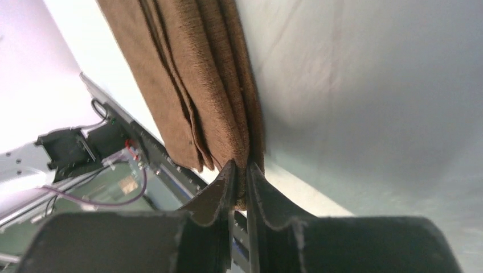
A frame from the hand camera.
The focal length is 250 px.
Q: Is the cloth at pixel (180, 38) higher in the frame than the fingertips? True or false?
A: true
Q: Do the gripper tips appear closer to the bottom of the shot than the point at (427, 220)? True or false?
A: false
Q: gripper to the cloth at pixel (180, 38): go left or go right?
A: left
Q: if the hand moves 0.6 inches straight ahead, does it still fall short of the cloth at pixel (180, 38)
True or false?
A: true
